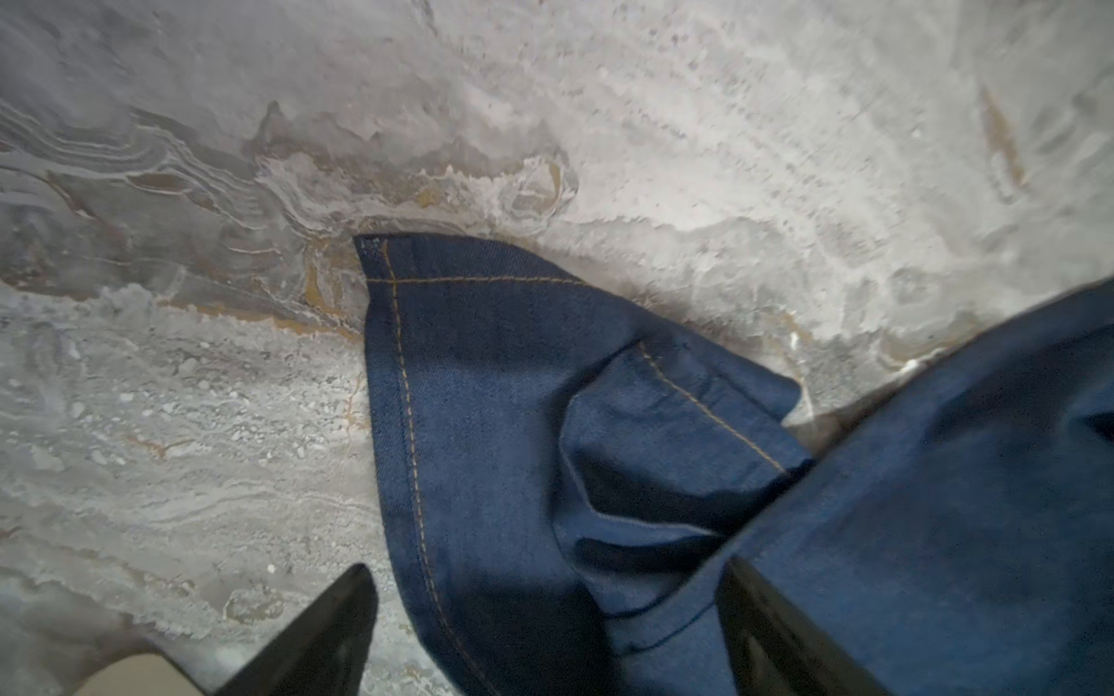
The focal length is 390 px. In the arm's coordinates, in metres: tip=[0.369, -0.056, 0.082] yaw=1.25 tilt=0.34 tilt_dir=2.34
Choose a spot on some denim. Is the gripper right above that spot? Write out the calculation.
Denim: pixel (589, 460)
Where the gripper would land: (523, 464)
Gap right in the image ≈ 0.025 m
Gap up in the image ≈ 0.003 m
Image right, in the arm's axes = (cos(yaw), sin(yaw)) = (cos(1.25), sin(1.25)) = (0.315, 0.949)
Image up, in the arm's axes = (-sin(yaw), cos(yaw)) = (-0.949, 0.315)
Move = gap right * image right + gap up * image up = 0.025 * (0.315, 0.949) + 0.003 * (-0.949, 0.315) = (0.005, 0.025) m
Target = tip + move = (0.369, -0.056) + (0.005, 0.025) = (0.374, -0.031) m
Length of the move = sqrt(0.005^2 + 0.025^2) = 0.025 m
Lined up (within 0.02 m)? 0.025 >= 0.02, so no
